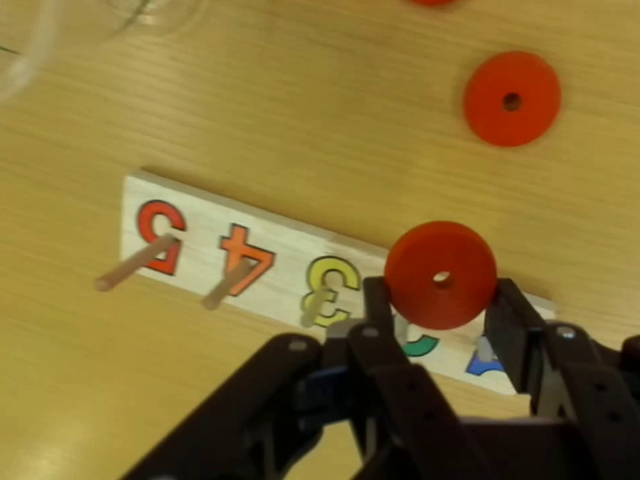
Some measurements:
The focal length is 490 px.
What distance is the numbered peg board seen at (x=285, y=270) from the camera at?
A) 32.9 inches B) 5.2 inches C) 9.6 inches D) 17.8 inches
C
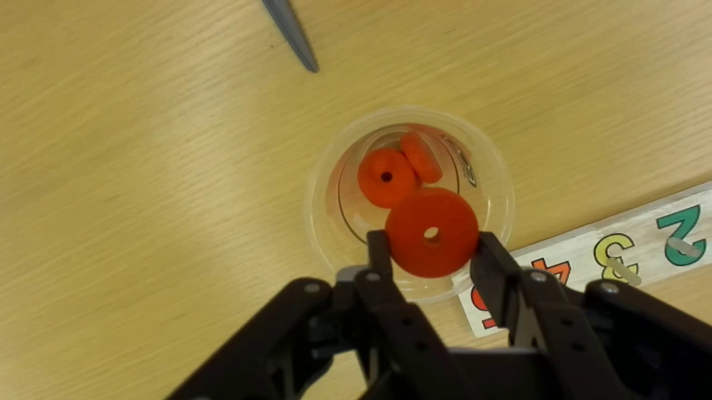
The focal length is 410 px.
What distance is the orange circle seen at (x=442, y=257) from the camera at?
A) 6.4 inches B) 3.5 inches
A
